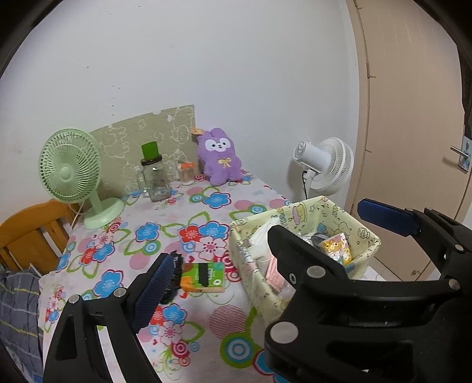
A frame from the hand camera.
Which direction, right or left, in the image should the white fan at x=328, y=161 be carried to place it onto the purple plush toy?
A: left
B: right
A
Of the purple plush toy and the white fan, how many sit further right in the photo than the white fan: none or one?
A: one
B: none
B
